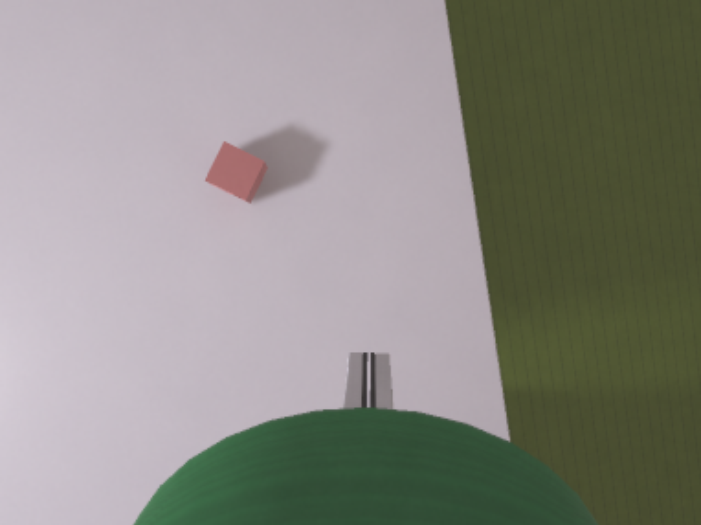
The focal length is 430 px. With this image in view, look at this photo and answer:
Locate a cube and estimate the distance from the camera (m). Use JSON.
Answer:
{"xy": [237, 173], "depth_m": 0.318}

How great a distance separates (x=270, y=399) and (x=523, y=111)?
45.28 inches

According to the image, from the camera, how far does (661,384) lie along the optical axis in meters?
1.301

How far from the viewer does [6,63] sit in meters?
0.327

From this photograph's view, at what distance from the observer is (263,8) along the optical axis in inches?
13.56

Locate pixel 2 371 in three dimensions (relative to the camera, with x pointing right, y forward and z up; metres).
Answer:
(-0.264, 0.338, -0.083)

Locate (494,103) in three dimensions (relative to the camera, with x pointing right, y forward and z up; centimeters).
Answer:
(40.7, 119.4, 44.7)

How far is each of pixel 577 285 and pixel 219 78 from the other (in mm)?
1213

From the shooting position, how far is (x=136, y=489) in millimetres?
353

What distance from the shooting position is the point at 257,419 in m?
0.361

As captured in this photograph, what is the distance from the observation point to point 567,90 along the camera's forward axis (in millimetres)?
1217

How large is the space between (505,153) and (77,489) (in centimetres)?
118.5

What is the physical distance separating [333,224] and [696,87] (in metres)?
1.481

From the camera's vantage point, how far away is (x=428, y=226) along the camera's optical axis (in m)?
0.369

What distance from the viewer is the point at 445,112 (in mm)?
366
